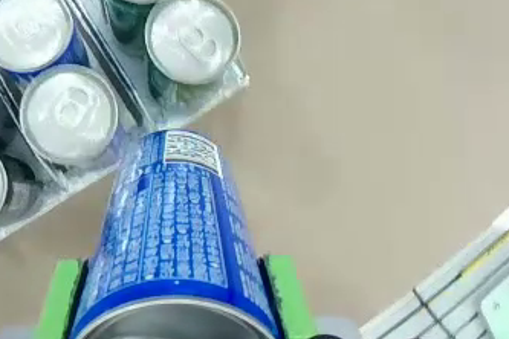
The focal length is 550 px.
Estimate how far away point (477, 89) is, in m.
0.454
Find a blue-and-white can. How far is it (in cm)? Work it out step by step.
Location: (173, 269)
Endpoints: (81, 293), (266, 293)
Apparent size = 266 − 81 = 185 px
Actual size ≈ 4.5 cm
Distance = focal length × actual size / apparent size = 550 × 4.5 / 185 = 13.4 cm
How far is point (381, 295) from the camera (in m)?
0.422
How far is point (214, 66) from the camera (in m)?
0.295
